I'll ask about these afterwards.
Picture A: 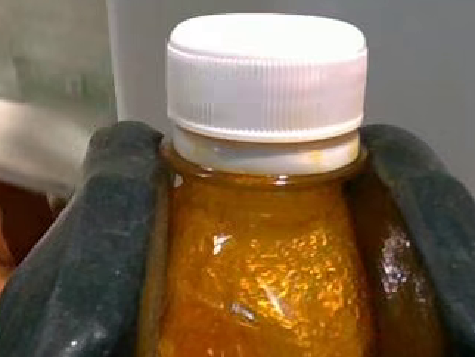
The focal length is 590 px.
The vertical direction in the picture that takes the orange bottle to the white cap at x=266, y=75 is up.
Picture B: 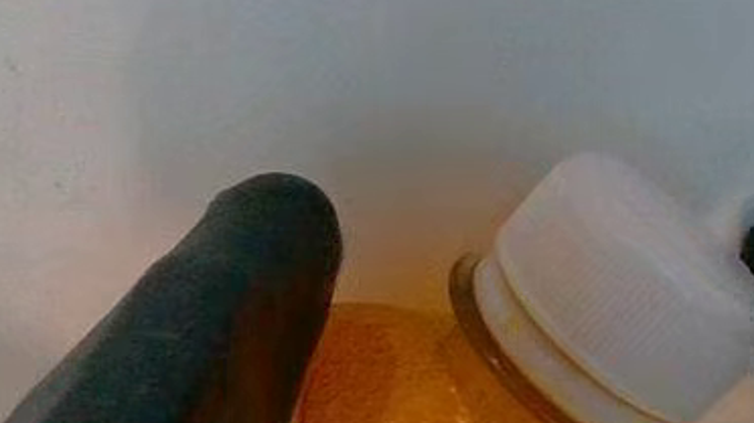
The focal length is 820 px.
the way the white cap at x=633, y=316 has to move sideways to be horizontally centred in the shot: left.
